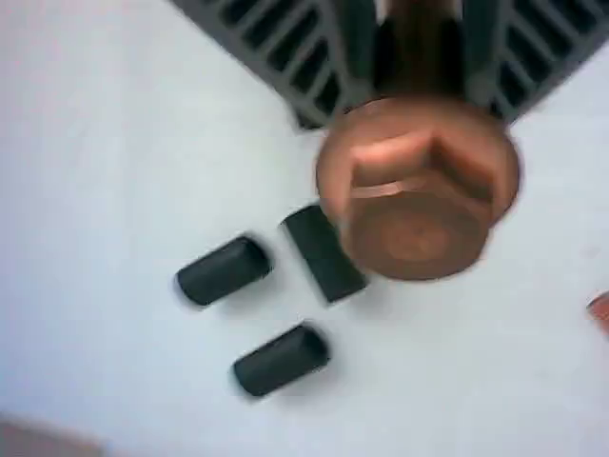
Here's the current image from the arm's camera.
In this image, the depth of pixel x=246, y=299 is roughly 29.3 cm.
The distance between the lens and pixel x=278, y=237 is 30.5 cm.
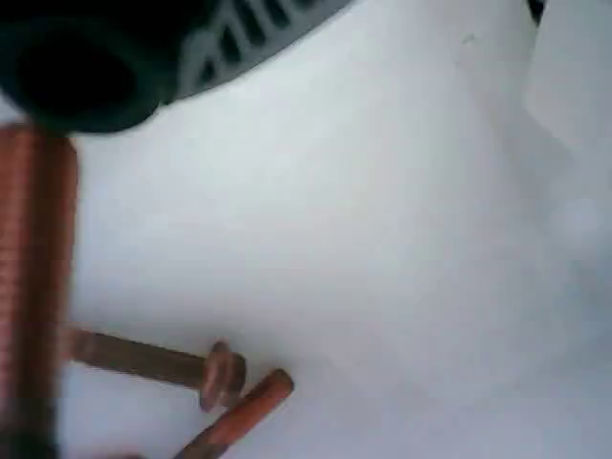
In this image, the depth of pixel x=468, y=413 is roughly 22.4 cm.
The distance between the lens and pixel x=447, y=415 is 22.4 cm.
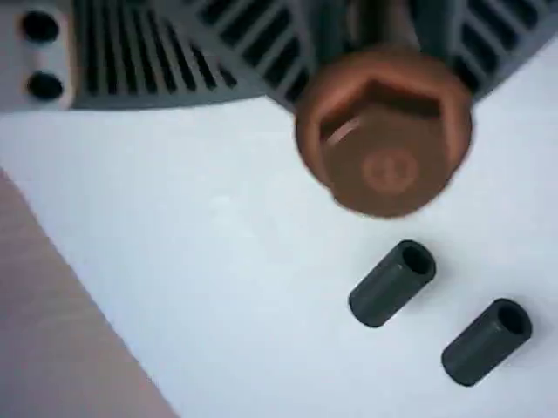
In this image, the depth of pixel x=4, y=378 is roughly 18.6 cm.
